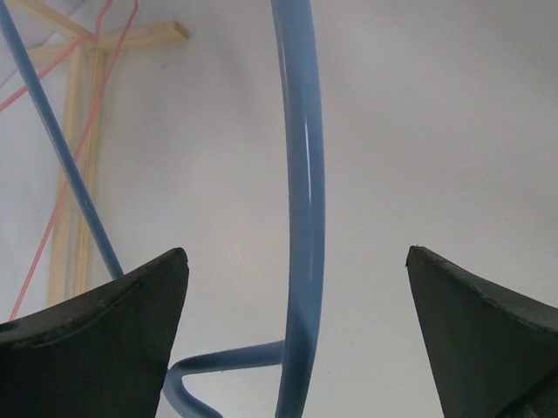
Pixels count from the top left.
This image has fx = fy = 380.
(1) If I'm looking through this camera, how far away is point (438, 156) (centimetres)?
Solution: 33.4 centimetres.
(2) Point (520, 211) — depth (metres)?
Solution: 0.303 metres.
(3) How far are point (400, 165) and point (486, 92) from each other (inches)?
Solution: 3.8 inches.
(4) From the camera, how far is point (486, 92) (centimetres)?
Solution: 32.1 centimetres.
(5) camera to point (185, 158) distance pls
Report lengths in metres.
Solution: 0.448 metres.
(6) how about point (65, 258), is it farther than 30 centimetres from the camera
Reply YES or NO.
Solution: YES.
